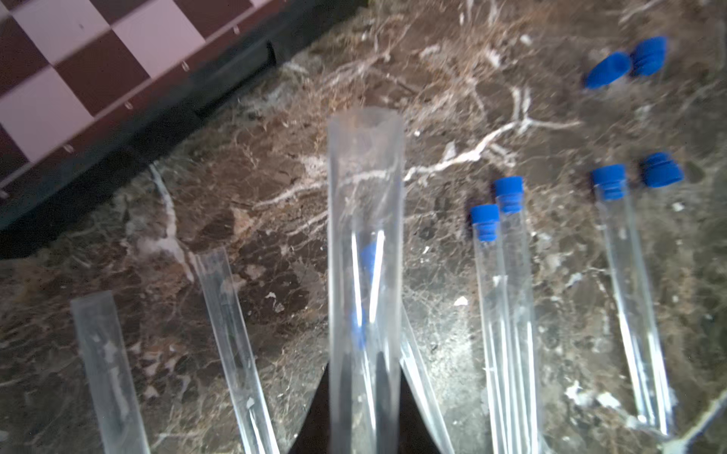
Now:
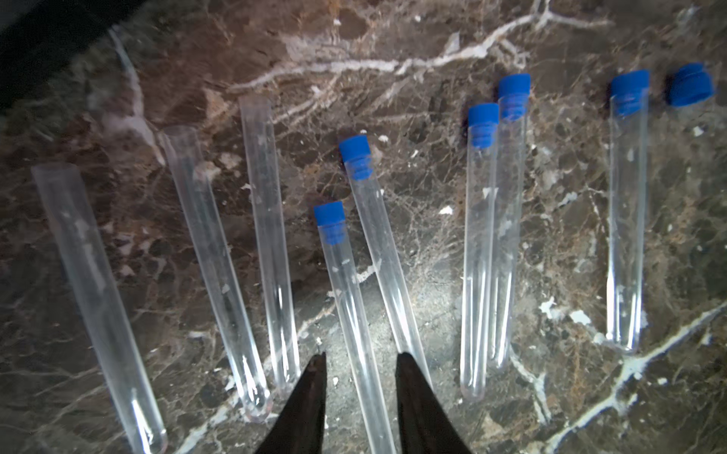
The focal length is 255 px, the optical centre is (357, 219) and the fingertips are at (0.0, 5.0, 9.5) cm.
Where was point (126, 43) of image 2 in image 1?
[164, 174]
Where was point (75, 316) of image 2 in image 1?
[95, 447]
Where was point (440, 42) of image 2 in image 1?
[438, 151]
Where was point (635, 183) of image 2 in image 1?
[633, 259]
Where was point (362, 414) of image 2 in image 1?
out of view
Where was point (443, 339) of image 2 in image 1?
[473, 437]
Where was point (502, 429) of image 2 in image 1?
out of view
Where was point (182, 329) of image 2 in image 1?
[204, 452]
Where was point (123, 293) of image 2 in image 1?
[146, 418]
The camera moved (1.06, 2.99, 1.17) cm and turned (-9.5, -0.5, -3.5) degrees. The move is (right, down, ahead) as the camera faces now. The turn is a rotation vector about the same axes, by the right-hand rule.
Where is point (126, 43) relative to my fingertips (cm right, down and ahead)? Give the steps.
Match in image 1: (164, 174)
Lens distortion: small, but non-square pixels can throw off triangulation
Depth by eye: about 13.1 cm
Right of the camera: about -11.9 cm
Down from the camera: about -8.5 cm
From the fingertips = (right, down, depth) - fingertips = (-11.9, -8.5, 13.1) - (0.0, 5.0, 9.5) = (-11.9, -13.5, 3.6) cm
Between the fingers? no
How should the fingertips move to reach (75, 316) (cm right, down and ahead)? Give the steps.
Match in image 1: (95, 447)
Lens distortion: small, but non-square pixels can throw off triangulation
Depth by eye: about 13.4 cm
Right of the camera: about -14.9 cm
Down from the camera: about 4.8 cm
From the fingertips = (right, down, depth) - fingertips = (-14.9, 4.8, 13.4) - (0.0, 5.0, 9.5) = (-14.9, -0.2, 3.9) cm
Between the fingers? no
